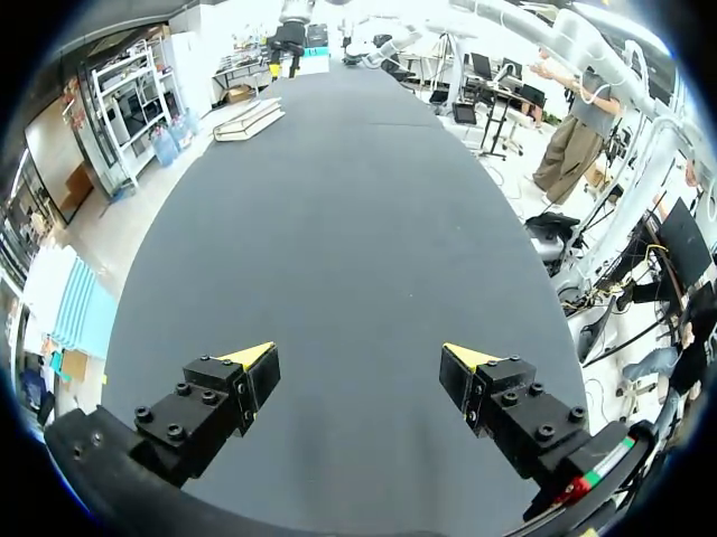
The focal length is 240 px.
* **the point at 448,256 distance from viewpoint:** 295 mm.
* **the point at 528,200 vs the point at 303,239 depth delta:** 1273 mm.
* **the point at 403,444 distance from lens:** 172 mm.
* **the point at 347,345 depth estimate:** 232 mm.
